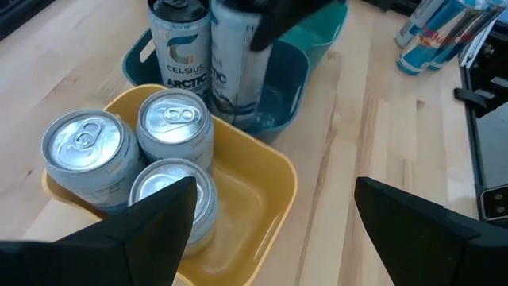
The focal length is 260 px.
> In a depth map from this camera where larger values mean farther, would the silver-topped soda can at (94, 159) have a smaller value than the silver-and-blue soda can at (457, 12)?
yes
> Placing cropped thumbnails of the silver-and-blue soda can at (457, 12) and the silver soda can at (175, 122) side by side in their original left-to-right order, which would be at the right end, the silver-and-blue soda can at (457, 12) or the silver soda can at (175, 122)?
the silver-and-blue soda can
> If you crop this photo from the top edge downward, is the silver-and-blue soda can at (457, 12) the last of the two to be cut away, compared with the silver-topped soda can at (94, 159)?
no
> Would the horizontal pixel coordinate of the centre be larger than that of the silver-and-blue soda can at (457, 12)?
no
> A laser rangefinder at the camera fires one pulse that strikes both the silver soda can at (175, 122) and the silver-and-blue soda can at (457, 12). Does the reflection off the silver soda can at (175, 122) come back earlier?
yes
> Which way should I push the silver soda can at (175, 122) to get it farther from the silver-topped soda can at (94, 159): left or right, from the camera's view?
right
